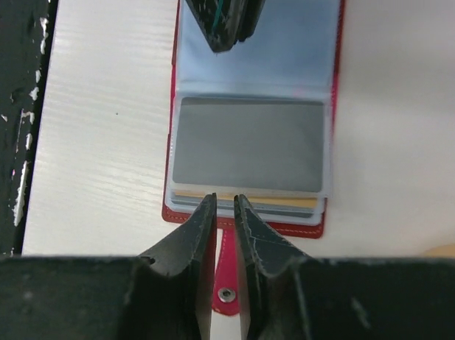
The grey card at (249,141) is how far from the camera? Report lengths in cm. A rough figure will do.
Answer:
19 centimetres, roughly.
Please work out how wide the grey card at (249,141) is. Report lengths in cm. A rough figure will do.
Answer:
5 centimetres wide.
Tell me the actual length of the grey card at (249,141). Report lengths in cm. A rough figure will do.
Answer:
around 9 centimetres
